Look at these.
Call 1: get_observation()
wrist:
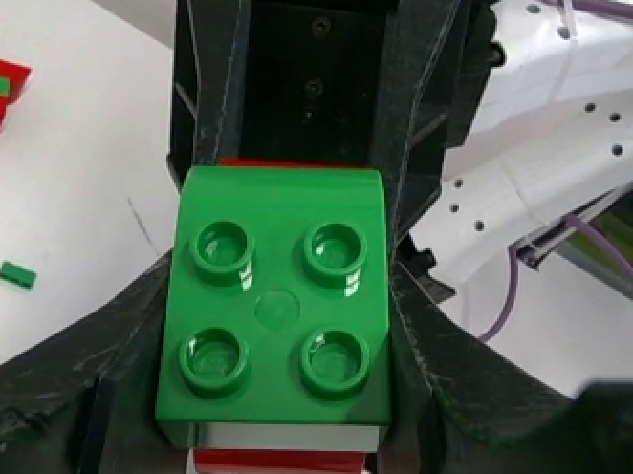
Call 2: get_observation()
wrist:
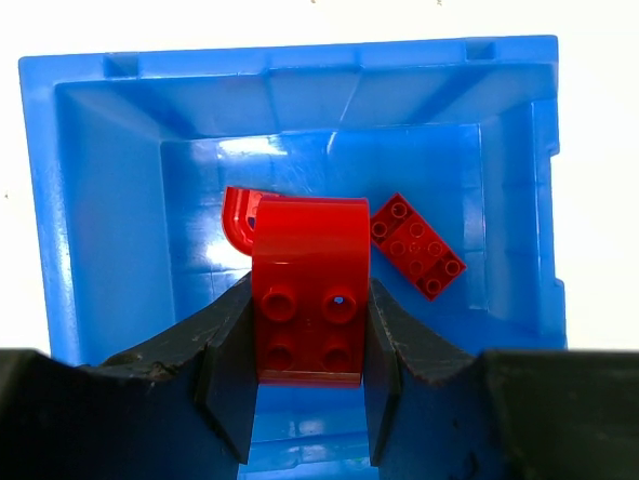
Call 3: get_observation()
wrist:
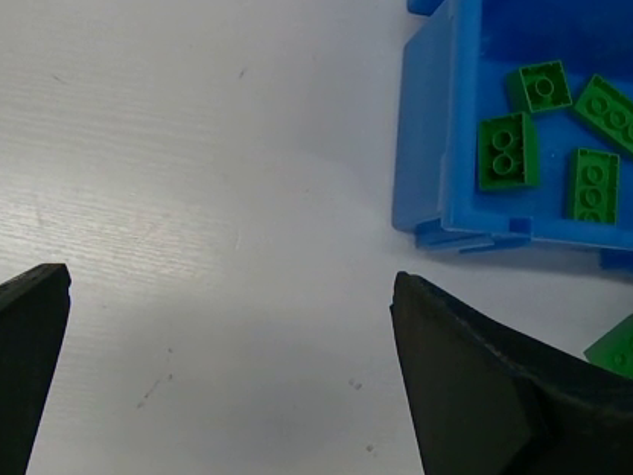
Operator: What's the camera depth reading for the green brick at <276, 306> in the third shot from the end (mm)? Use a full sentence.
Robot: The depth of the green brick at <276, 306> in the third shot from the end is 111 millimeters.
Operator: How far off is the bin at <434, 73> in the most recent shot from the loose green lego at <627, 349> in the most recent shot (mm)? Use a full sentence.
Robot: The distance from the loose green lego at <627, 349> in the most recent shot to the bin at <434, 73> in the most recent shot is 232 millimeters.
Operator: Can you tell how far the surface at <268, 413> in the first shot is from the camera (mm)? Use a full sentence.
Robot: The picture puts the surface at <268, 413> in the first shot at a depth of 104 millimeters.
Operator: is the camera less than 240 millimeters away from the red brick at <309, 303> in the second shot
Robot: Yes.
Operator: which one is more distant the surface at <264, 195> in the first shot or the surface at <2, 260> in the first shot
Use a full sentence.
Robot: Of the surface at <264, 195> in the first shot and the surface at <2, 260> in the first shot, the one farther from the camera is the surface at <2, 260> in the first shot.
